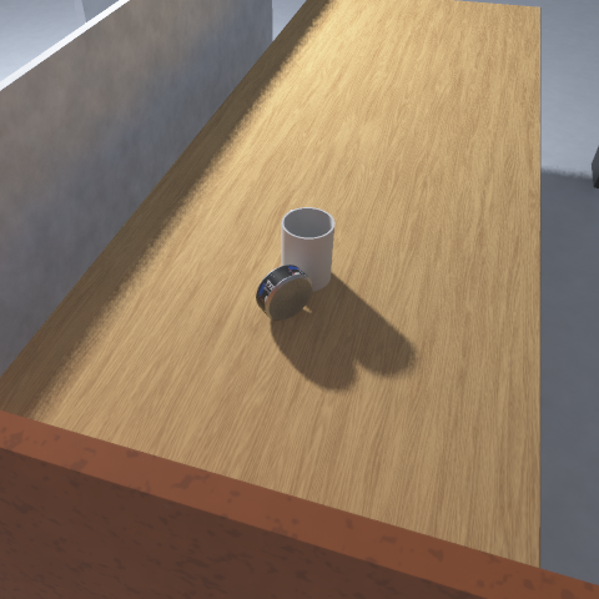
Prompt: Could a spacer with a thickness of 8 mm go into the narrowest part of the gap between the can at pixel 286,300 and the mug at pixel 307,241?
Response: yes

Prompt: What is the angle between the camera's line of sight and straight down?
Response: about 47 degrees

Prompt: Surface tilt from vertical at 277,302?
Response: about 1 degree

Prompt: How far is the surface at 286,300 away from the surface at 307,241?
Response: about 94 mm

